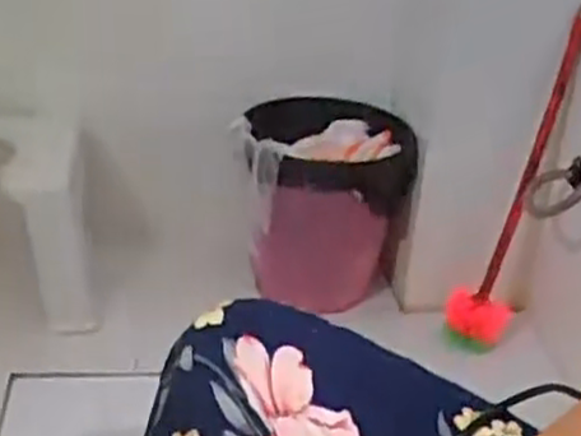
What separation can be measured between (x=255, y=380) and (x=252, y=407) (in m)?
0.014

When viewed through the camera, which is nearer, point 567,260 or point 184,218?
point 567,260

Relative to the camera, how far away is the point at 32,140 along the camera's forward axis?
1.434 m

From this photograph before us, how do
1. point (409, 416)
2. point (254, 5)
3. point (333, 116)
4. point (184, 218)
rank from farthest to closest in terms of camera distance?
point (184, 218) > point (333, 116) > point (254, 5) > point (409, 416)

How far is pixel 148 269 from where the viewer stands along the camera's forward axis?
1.754m

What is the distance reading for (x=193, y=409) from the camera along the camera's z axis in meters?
0.520

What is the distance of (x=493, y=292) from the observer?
1.366m

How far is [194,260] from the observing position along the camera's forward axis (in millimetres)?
1759

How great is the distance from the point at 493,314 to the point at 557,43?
0.465 meters

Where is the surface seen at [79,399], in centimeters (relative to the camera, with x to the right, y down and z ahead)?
(-29.1, 25.0, 124.6)

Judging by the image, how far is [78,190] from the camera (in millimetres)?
1553

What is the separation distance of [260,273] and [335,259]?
0.126 m

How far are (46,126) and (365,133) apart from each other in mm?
493

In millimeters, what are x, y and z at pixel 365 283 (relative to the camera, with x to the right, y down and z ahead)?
(126, 112, 1576)

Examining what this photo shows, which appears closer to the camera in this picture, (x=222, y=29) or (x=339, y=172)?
(x=222, y=29)

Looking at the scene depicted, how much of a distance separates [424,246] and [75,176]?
0.591m

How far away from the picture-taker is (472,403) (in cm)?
48.7

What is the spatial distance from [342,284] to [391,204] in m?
0.182

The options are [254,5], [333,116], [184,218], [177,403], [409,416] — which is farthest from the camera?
[184,218]

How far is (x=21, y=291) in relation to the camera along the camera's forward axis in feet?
4.758

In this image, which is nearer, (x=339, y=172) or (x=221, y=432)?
(x=221, y=432)

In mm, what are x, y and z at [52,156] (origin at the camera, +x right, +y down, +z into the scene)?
(-383, -100, 1471)

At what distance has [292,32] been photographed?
1075 mm
